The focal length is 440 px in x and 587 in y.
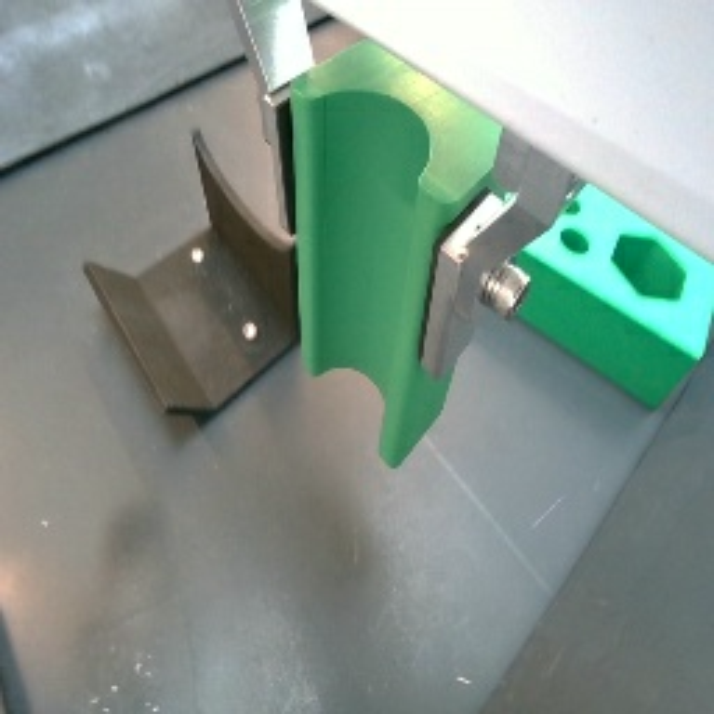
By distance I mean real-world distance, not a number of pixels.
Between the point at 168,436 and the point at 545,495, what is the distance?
251 mm

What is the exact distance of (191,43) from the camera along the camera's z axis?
1.543 feet

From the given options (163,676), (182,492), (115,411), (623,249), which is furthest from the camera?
(623,249)

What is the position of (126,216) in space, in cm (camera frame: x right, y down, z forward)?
(-19.7, -9.4, 38.4)

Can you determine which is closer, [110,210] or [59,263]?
[59,263]

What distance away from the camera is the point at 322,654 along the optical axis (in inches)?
9.34

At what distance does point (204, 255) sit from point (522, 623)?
11.85 inches

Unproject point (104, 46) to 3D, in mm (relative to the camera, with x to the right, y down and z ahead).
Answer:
(-244, -234, 431)

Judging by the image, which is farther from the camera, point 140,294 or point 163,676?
point 140,294

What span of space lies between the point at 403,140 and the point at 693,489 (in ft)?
0.797

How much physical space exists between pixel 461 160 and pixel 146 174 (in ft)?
1.244

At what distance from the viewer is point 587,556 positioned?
25.5 centimetres

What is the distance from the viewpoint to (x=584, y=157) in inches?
2.59

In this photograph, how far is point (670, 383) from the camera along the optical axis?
0.963 ft

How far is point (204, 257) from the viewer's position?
354mm

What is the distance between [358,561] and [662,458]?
20.2cm

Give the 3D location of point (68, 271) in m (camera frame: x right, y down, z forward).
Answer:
(-0.230, -0.052, 0.353)

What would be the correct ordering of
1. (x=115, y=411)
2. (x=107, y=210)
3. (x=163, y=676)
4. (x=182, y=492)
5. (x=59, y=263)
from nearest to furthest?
(x=163, y=676) → (x=182, y=492) → (x=115, y=411) → (x=59, y=263) → (x=107, y=210)

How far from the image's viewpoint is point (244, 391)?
0.309 metres

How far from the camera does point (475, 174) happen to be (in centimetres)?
11.4

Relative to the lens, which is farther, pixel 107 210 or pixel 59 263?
pixel 107 210

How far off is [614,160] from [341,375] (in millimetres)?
260

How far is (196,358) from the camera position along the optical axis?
0.312 m
